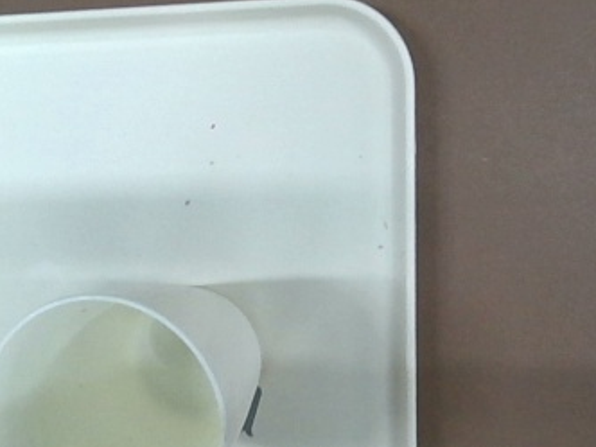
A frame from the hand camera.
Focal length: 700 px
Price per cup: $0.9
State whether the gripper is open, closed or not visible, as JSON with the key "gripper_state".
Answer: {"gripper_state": "not visible"}
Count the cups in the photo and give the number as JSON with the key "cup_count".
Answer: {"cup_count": 1}
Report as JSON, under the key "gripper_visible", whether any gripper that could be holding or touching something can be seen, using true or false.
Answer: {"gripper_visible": false}
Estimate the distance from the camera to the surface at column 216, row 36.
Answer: 0.272m, roughly.
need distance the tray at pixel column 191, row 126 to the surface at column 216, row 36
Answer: It's about 0.036m.
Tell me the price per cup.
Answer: The price per cup is $0.9.
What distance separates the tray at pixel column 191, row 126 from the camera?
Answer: Estimated at 0.276m.
